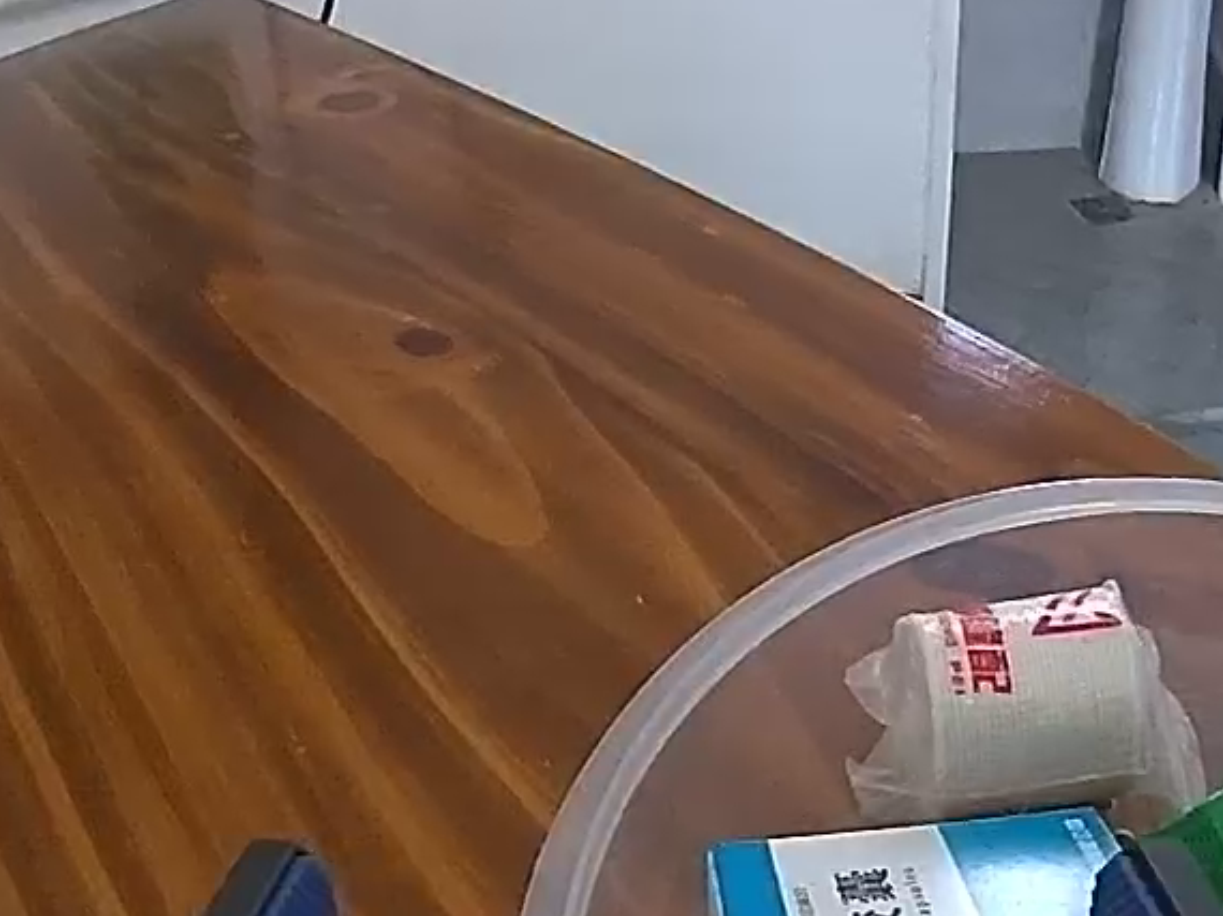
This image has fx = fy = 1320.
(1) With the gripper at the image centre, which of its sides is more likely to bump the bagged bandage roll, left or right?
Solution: right
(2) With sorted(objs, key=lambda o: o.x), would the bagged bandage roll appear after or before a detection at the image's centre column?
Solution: after
